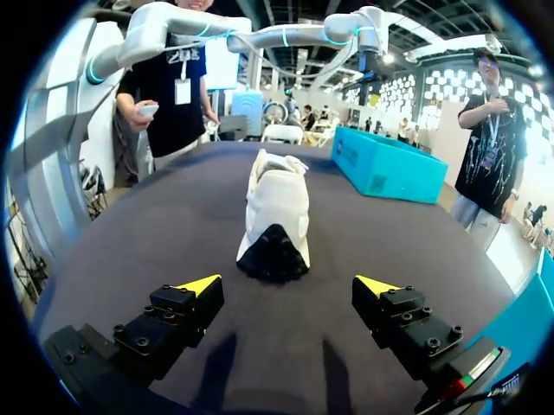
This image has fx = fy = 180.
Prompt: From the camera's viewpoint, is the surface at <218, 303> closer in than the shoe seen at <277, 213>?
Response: yes

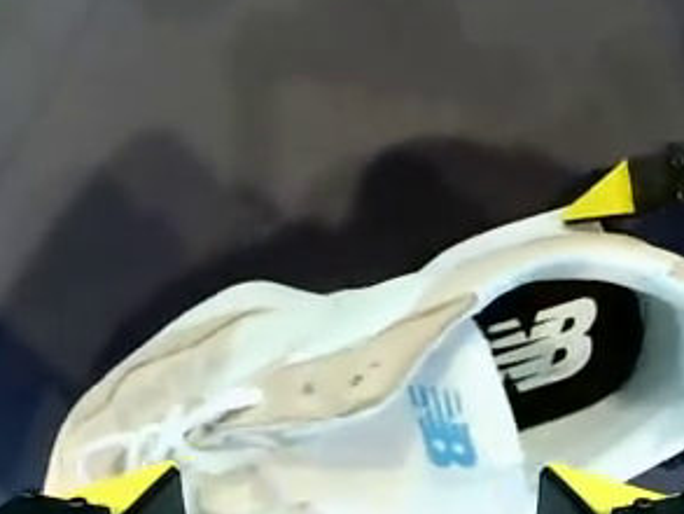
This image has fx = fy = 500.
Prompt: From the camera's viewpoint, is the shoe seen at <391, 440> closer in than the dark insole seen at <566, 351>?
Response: yes

